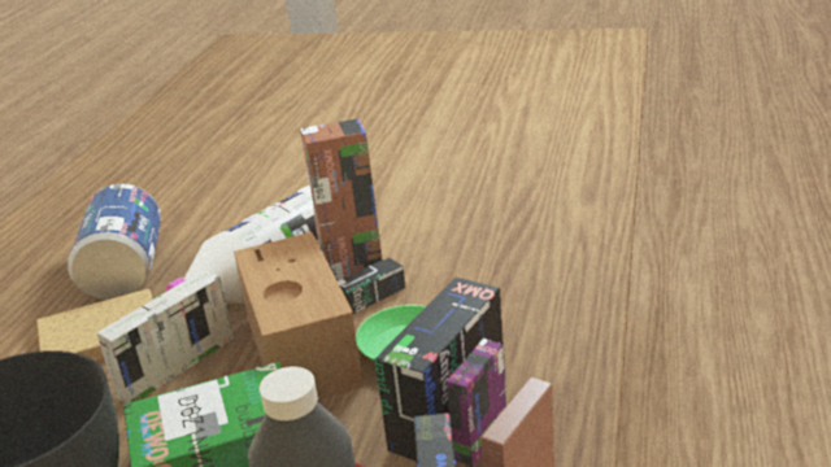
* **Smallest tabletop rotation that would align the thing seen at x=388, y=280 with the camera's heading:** 55°
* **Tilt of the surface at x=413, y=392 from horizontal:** 90°
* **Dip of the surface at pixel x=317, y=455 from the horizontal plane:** 61°
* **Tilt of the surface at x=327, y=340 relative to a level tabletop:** 90°
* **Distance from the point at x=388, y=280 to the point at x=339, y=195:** 3.5 in
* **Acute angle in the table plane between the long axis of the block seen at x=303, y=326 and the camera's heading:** 15°
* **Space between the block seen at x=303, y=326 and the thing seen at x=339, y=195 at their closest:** 0.6 in
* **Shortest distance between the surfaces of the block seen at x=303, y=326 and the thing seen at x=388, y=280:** 0.4 in
